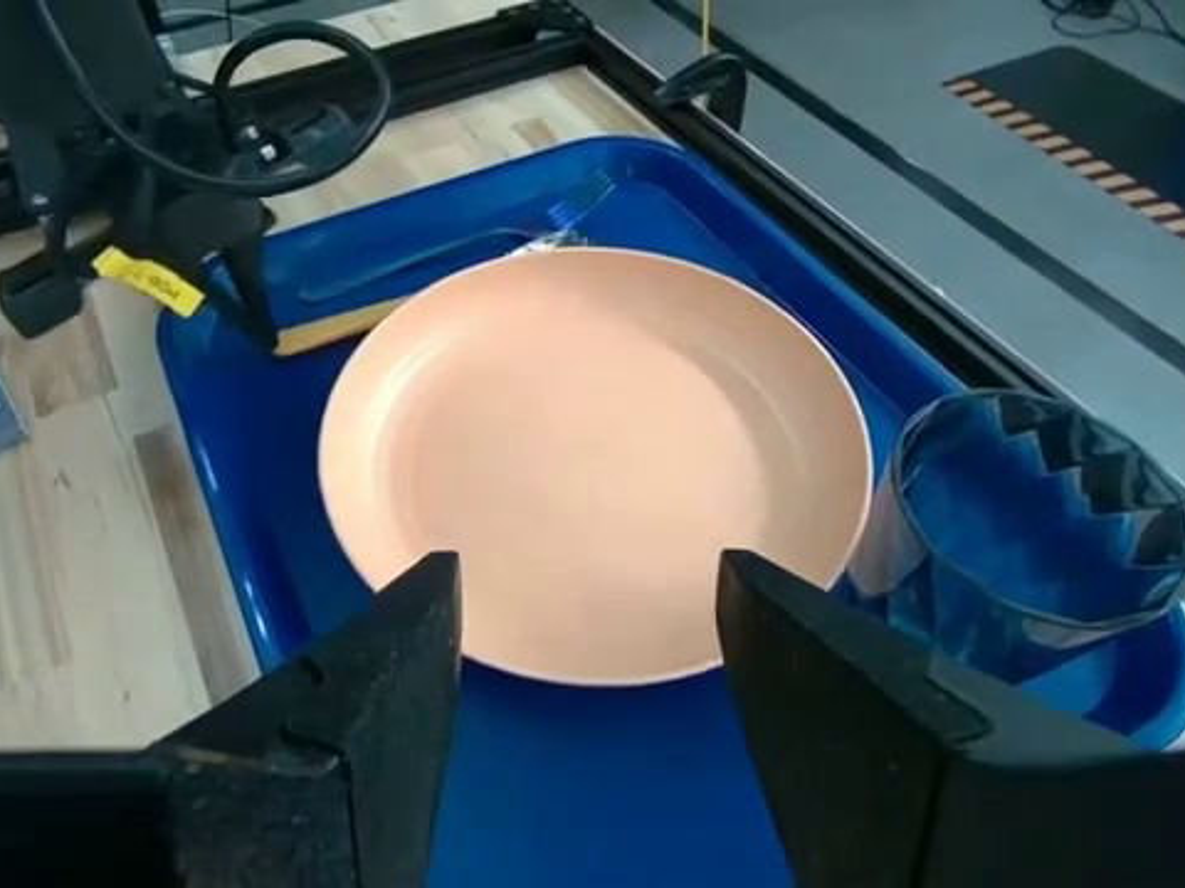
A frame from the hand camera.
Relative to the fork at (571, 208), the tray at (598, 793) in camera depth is closer.
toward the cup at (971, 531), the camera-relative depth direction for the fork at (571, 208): closer
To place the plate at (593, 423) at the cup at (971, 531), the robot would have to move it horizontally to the right in the image.
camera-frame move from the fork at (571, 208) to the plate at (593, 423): 0.2 inches to the right, 5.7 inches down and 4.7 inches back
